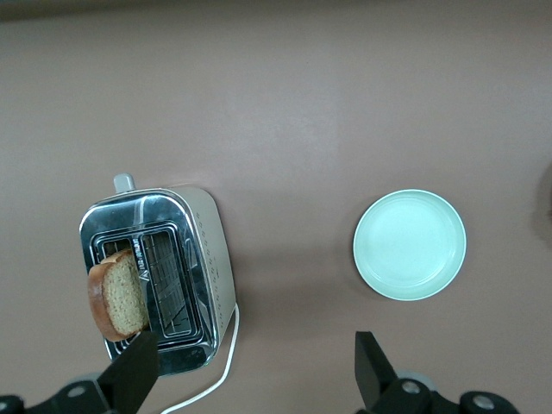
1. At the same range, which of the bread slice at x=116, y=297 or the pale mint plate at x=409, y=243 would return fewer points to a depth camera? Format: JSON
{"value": "the bread slice"}
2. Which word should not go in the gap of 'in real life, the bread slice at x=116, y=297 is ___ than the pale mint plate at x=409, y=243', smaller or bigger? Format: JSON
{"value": "bigger"}
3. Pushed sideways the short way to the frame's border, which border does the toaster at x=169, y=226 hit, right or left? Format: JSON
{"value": "left"}
